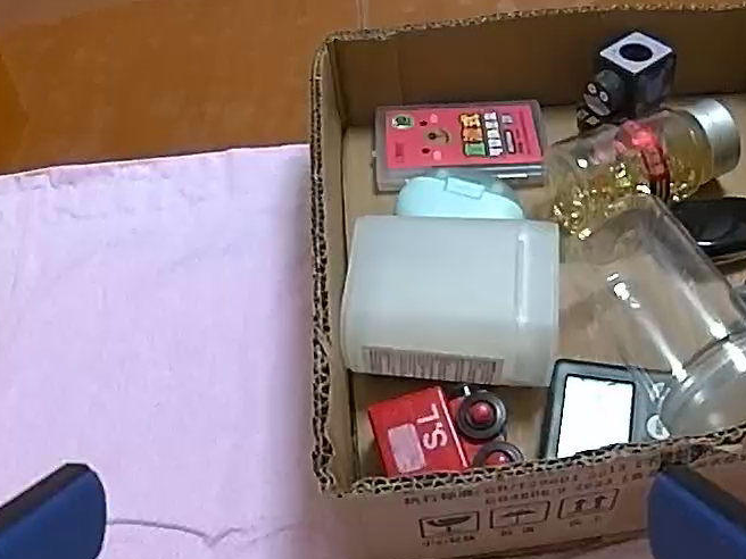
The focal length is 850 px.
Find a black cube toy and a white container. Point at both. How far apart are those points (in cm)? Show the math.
Black cube toy: pixel (636, 71), depth ≈ 39.1 cm
White container: pixel (440, 295), depth ≈ 32.0 cm
Gap in the image plane ≈ 14.8 cm
Depth gap = 39.1 − 32.0 = 7.1 cm
Distance = √(gap in the image plane² + depth gap²) = √(14.8² + 7.1²) = 16.4 cm
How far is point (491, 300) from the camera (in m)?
0.317
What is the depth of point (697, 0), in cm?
54.3
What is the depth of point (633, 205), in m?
0.359
